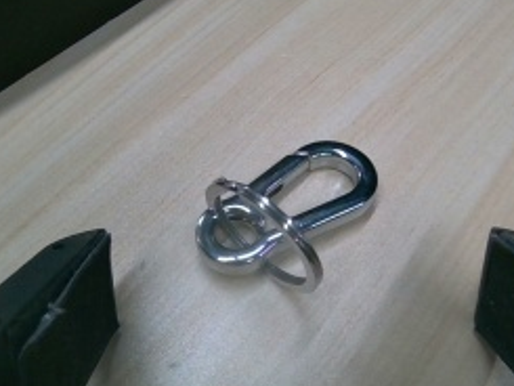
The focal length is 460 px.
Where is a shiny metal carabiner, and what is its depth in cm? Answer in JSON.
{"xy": [238, 259], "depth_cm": 10.2}
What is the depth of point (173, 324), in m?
0.101
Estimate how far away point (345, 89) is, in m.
0.136
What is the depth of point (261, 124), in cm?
12.9
